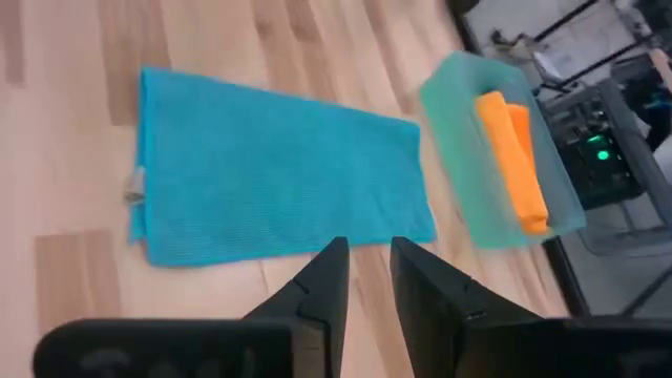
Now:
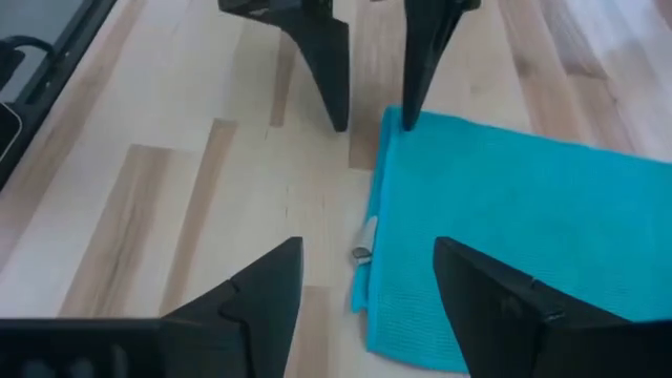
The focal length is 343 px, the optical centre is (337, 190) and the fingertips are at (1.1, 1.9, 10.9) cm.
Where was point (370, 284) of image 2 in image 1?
[146, 219]
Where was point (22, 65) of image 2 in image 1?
out of view
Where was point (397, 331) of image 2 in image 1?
[172, 247]
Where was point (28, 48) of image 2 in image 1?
out of view
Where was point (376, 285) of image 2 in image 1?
[150, 219]
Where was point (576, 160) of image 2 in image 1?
[296, 109]
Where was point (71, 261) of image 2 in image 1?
out of view
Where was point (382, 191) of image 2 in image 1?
[146, 144]
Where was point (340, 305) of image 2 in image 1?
[121, 240]
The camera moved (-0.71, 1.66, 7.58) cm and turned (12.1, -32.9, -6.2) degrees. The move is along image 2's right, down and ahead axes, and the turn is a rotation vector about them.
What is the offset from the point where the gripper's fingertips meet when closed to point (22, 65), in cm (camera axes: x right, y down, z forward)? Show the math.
Match in image 1: out of view, so can't triangulate
Estimated depth ~ 19.8 cm
Right of the camera ~ -18.4 cm
Down from the camera ~ -7.3 cm
Offset = (right, down, depth) - fingertips = (-18.4, -7.3, 19.8) - (1.1, 1.9, 10.9) = (-19.5, -9.2, 8.9) cm
Would the fingertips close on that exact spot? no
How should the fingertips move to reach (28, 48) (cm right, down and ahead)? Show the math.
Match in image 1: out of view, so can't triangulate
Estimated depth ~ 20.4 cm
Right of the camera ~ -18.6 cm
Down from the camera ~ -8.6 cm
Offset = (right, down, depth) - fingertips = (-18.6, -8.6, 20.4) - (1.1, 1.9, 10.9) = (-19.7, -10.5, 9.5) cm
Would the fingertips close on that exact spot? no
